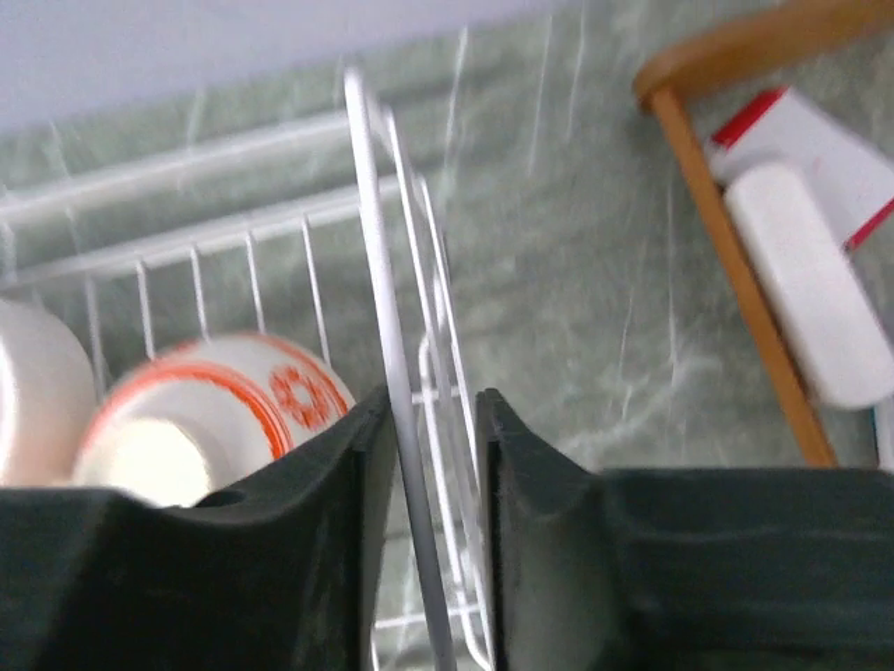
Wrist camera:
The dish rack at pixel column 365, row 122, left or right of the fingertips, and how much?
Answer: Left 2.0 centimeters
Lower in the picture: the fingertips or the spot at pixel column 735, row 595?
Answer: The spot at pixel column 735, row 595
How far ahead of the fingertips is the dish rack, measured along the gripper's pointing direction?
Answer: 4.7 centimeters
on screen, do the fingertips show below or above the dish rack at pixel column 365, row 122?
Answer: Below
